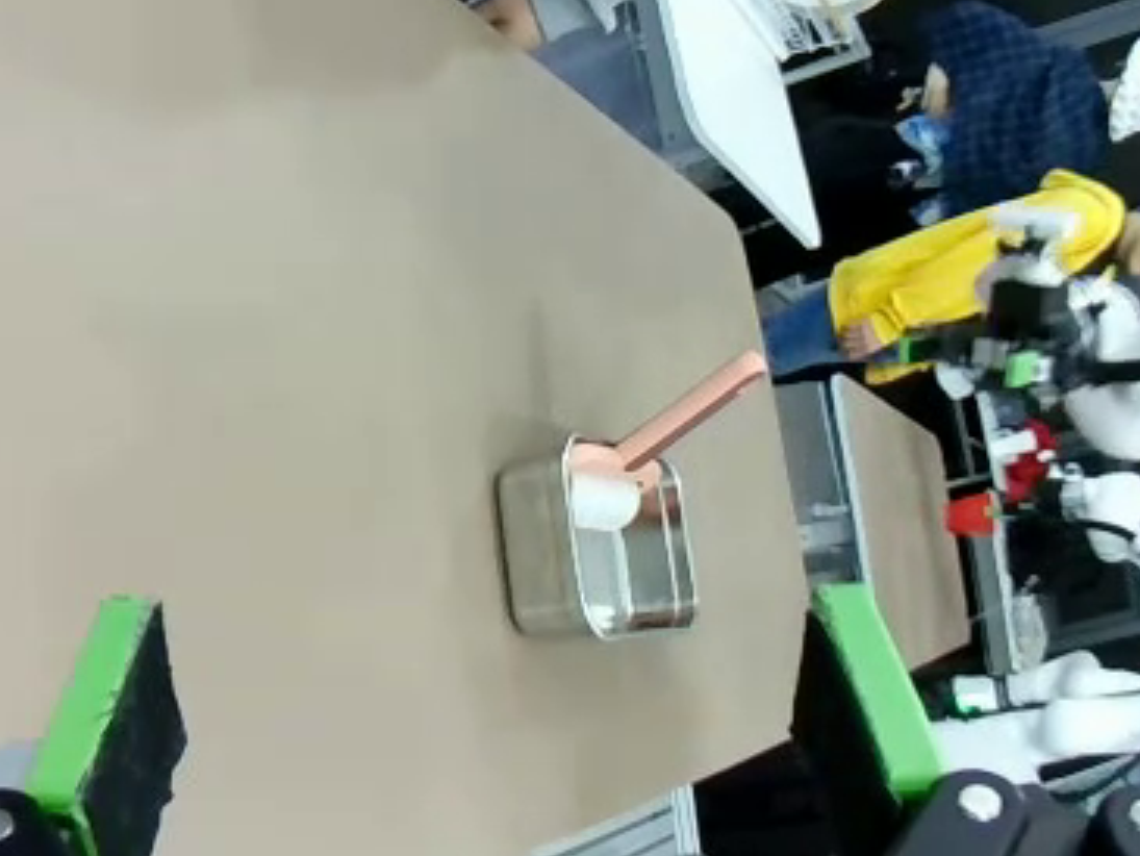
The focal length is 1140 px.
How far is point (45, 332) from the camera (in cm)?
42.5
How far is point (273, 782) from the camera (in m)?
0.46
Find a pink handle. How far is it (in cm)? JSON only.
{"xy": [735, 379], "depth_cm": 68.9}
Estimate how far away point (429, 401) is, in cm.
65.2
